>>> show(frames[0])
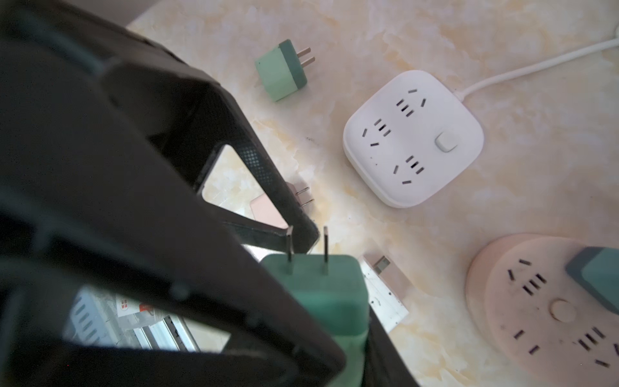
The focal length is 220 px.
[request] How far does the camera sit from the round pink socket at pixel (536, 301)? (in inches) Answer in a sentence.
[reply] From where the picture was taken, the round pink socket at pixel (536, 301) is about 6.3 in away.
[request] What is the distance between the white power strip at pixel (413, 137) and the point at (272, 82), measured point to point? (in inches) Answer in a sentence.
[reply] The straight-line distance between the white power strip at pixel (413, 137) and the point at (272, 82) is 5.9 in.
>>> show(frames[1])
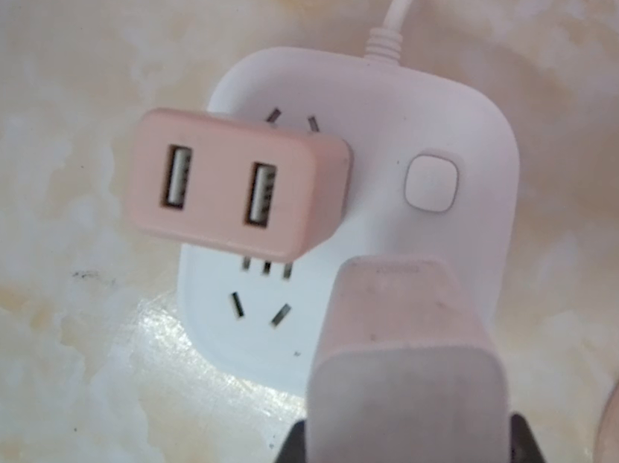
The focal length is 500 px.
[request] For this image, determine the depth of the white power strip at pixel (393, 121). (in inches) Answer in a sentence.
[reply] As far as I can tell, the white power strip at pixel (393, 121) is 5.6 in from the camera.
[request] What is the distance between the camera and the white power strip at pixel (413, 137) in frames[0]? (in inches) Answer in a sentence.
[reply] In camera coordinates, the white power strip at pixel (413, 137) in frames[0] has a depth of 7.4 in.
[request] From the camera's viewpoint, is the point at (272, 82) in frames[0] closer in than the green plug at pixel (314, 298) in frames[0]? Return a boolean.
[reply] False
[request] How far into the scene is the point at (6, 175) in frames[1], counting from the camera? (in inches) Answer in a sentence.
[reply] Measured from the camera, the point at (6, 175) in frames[1] is 8.3 in away.
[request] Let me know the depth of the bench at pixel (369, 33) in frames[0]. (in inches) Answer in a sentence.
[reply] The bench at pixel (369, 33) in frames[0] lies at roughly 9.3 in from the camera.
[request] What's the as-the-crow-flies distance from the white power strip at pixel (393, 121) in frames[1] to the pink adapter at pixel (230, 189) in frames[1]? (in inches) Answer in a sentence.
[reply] The pink adapter at pixel (230, 189) in frames[1] lies at a distance from the white power strip at pixel (393, 121) in frames[1] of about 2.2 in.
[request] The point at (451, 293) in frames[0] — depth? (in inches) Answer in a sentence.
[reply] Looking through the camera, the point at (451, 293) in frames[0] is about 7.8 in away.
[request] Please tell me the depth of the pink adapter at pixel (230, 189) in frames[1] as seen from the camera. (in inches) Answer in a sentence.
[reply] Seen from the camera, the pink adapter at pixel (230, 189) in frames[1] lies at a depth of 4.3 in.
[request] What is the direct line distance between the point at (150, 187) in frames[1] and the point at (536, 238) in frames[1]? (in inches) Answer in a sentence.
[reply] The direct distance between the point at (150, 187) in frames[1] and the point at (536, 238) in frames[1] works out to 4.9 in.
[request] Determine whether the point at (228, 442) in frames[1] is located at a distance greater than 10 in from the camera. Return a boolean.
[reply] False
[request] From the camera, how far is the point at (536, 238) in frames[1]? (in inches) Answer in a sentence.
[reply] The camera is separated from the point at (536, 238) in frames[1] by 6.5 in.
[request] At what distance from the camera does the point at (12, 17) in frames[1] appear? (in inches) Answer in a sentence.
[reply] The range from the camera to the point at (12, 17) in frames[1] is 7.9 in.
